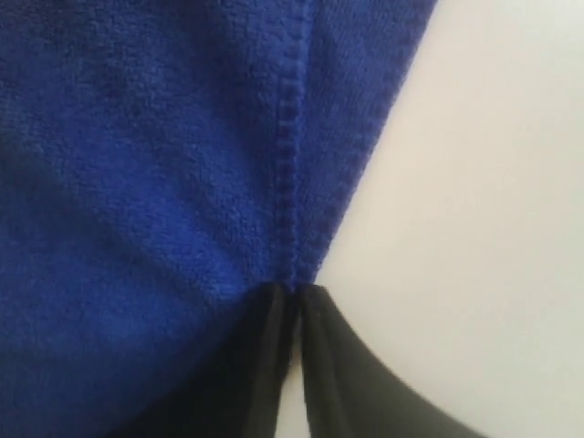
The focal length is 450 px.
Measured from the camera, pixel (x=135, y=247) is 11.3 cm away.
Pixel (x=544, y=145) and pixel (x=438, y=237) sit about 3.7 cm from each other.
The distance between the lens and pixel (x=330, y=89) is 11.3 cm.
Measured from the camera, pixel (x=576, y=326) is 12.4 cm away.
